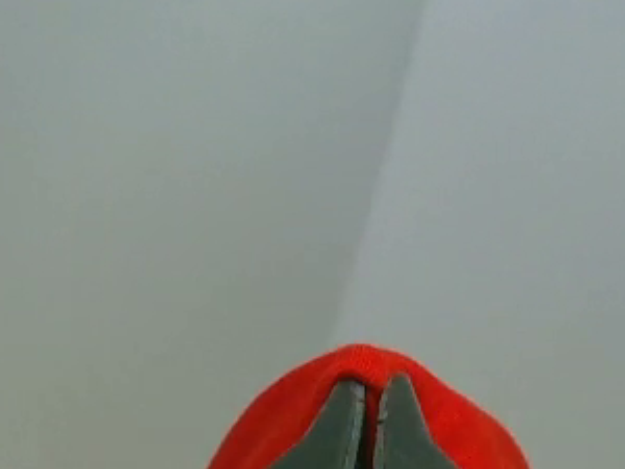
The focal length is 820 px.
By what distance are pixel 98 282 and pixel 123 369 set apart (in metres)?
0.075

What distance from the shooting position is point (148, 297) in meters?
0.636

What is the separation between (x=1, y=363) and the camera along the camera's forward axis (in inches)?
23.21

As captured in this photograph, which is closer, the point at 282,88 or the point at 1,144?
the point at 1,144

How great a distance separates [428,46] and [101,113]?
0.754ft

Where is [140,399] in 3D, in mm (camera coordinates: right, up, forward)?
(-134, -131, 657)

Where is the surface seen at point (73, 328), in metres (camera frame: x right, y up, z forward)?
(-0.173, -0.070, 0.619)

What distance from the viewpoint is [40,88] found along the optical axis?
0.526 m

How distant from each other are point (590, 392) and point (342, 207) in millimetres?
240

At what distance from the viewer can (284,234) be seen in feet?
2.083

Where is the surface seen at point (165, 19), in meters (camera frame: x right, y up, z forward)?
(-0.095, 0.141, 0.563)

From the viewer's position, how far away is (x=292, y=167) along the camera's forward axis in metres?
0.622

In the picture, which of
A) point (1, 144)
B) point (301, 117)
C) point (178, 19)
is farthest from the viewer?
point (301, 117)

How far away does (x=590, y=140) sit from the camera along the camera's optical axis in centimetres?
57.0

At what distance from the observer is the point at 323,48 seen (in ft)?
1.957

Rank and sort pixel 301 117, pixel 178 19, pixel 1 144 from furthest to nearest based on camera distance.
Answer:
pixel 301 117 → pixel 178 19 → pixel 1 144

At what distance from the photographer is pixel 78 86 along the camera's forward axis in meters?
0.542

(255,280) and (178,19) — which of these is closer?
(178,19)

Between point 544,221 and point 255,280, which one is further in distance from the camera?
point 255,280

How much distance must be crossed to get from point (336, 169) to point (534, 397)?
9.27 inches

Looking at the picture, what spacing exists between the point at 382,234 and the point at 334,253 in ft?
0.134

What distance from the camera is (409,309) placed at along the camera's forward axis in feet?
2.081

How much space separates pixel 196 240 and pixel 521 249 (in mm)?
244
